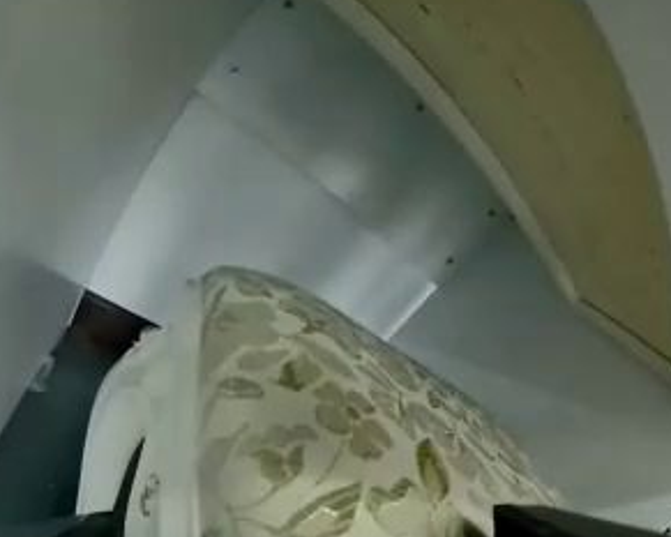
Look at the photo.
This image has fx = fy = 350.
What depth does the camera see point 114,224 at? Reply in plain English.
=> Estimated at 50.9 centimetres.
Estimate how far point 234,127 lies from point 243,185 in the physical scene. Reply in plain English.
=> Looks like 9.2 centimetres.
point 494,132 further from lens than point 513,240
=> Nope
How far from the camera would you say point 573,492 is? Reply in plain English.
=> About 34.7 centimetres from the camera.
What's the depth of point 243,185 in this frame? Reply in plain English.
=> Point 243,185 sits about 56.4 centimetres away.
Give me the range from the camera to point 234,127. Reply in plain English.
=> Its depth is about 52.5 centimetres.
Give the depth of point 559,180 relative to the camera. Reply in plain English.
=> Looks like 26.8 centimetres.
